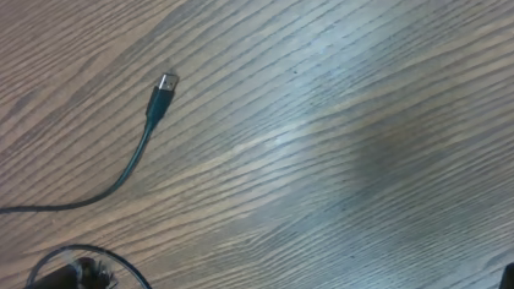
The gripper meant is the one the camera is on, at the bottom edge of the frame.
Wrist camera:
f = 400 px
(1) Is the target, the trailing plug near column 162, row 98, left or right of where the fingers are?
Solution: Easy: left.
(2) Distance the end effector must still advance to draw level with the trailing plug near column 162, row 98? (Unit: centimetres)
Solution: About 23.2 cm along the axis.
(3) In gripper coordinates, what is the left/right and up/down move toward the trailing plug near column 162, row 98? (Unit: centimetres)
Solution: Shift 11.9 cm left and 3.4 cm down.
